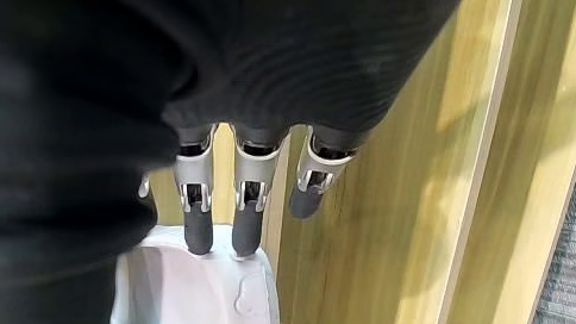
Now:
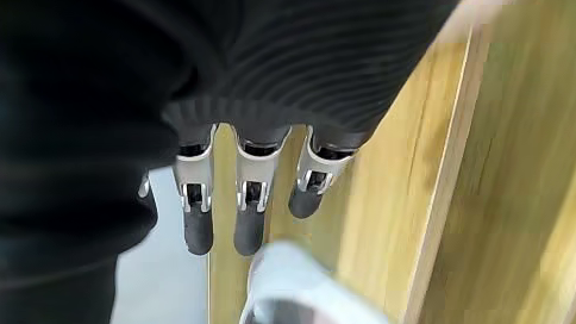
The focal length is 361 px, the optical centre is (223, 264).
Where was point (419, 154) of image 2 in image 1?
hidden
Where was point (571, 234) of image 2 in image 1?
[437, 205]
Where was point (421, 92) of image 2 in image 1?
out of view
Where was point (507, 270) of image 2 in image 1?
[383, 254]
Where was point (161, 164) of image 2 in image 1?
on the gripper
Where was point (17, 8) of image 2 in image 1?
on the gripper
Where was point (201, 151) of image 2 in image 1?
on the gripper
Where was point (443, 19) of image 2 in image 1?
on the gripper
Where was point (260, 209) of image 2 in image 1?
on the gripper
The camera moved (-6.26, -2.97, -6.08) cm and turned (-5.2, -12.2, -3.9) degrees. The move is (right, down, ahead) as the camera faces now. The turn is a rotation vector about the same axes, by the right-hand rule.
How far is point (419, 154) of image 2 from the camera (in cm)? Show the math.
Same point in image 1: hidden, so can't triangulate
Estimated depth ≈ 21.1 cm
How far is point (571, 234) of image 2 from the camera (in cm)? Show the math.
Same point in image 1: (437, 205)
Lens distortion: small
Corrected for the turn = (437, 205) rotated by (5.2, 12.2, 3.9) degrees = (570, 178)
Disparity in y = 178 - 234 = -56 px
Pixels from centre = 178 - 264 = -86 px
Depth = (focal length × move down - pixels from centre × move ahead) / disparity = (361 × (-2.97) - (-86) × (-6.08)) / (-56) = (-1072.17 - 522.88) / (-56) = -1595.05 / (-56) = 28.5 cm
